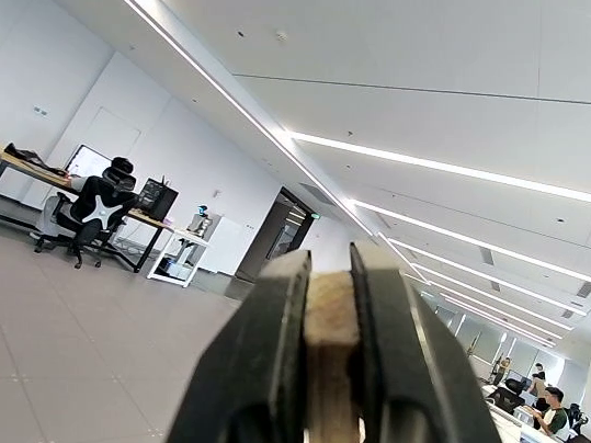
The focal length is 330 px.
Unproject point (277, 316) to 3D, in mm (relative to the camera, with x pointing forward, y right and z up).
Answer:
(64, -3, -19)

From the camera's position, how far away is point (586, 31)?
1.516 metres

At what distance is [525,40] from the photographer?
172.3 centimetres

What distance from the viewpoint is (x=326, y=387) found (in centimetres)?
6.8

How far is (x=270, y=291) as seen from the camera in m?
0.073

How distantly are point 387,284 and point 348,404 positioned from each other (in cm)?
2.7

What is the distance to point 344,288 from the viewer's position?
80 mm

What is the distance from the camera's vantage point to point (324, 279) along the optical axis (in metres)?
0.085

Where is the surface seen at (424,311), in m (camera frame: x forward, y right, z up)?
(0.063, 0.026, -0.018)

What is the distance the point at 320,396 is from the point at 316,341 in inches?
0.55

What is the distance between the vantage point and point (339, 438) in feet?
0.241

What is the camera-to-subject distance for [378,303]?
6.3 centimetres

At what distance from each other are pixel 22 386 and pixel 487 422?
2.077 m

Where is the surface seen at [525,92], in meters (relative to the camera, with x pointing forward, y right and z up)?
(1.974, 1.385, 0.775)

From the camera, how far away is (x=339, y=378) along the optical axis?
0.219 ft

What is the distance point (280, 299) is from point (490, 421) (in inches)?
1.64
